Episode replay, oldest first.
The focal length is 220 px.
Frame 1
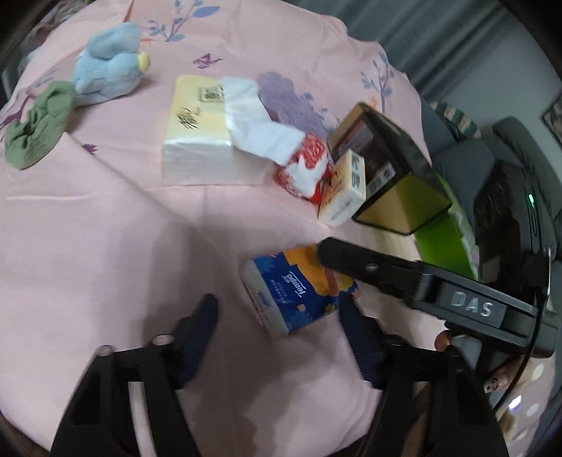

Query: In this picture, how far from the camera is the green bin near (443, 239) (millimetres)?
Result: 246
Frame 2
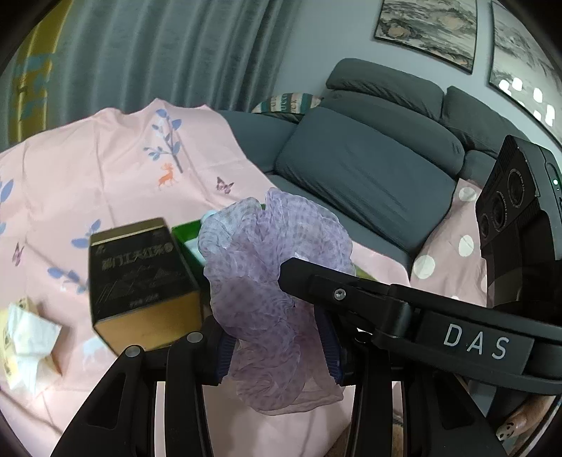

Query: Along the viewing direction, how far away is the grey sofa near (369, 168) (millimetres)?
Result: 676
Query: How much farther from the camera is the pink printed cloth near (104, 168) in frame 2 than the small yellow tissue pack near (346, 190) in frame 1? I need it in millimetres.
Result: 235
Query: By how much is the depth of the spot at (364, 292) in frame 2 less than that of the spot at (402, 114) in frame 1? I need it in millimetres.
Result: 456
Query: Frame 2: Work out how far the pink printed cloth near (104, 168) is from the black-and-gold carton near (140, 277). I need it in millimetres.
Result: 449
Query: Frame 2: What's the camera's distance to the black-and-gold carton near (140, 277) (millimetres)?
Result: 190
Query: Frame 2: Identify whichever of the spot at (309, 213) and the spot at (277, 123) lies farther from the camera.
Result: spot at (277, 123)
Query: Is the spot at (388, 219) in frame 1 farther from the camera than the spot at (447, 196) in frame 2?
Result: No.
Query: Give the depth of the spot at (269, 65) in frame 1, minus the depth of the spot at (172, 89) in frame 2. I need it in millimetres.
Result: -386
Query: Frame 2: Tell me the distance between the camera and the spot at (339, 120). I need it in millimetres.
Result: 762
